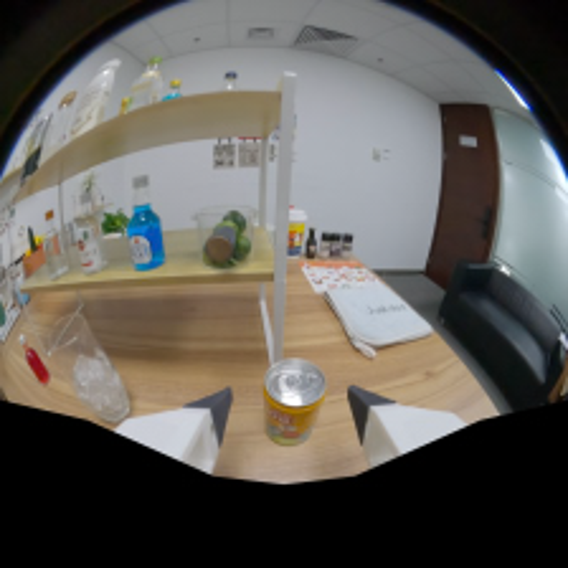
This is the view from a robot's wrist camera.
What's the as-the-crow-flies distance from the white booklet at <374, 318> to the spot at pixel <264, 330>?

20.2 centimeters

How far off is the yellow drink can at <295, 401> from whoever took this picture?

15.5 centimeters

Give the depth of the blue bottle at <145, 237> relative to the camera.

18.6 centimeters

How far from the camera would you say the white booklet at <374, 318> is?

38.9 centimeters

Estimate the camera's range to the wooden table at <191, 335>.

35.0 centimeters

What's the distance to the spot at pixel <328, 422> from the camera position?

22.4 centimeters

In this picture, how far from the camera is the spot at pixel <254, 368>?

29.9 centimeters

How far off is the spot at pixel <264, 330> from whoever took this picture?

37.3 centimeters

